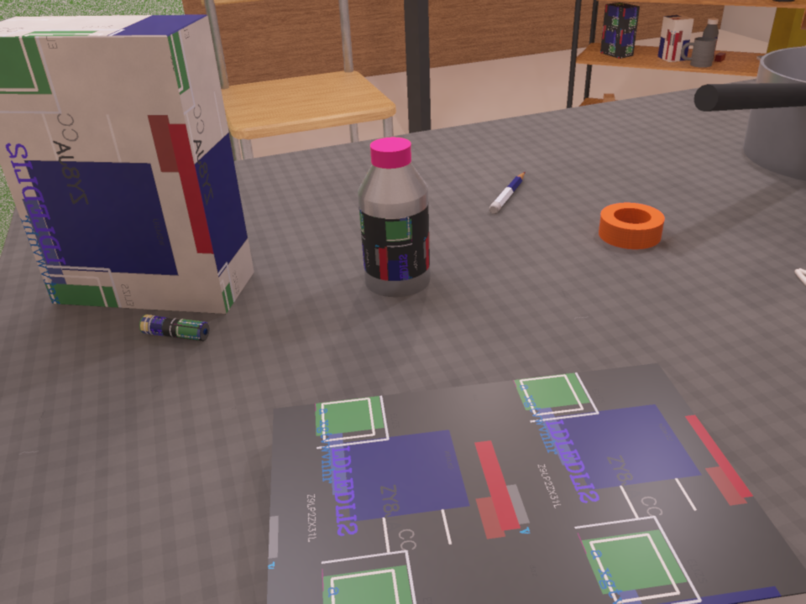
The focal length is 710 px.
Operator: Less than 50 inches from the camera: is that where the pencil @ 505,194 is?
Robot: Yes
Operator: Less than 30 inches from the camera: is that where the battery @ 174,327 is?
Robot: Yes
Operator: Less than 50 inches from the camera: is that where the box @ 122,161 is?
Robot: Yes
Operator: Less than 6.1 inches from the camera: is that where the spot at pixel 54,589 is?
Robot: No
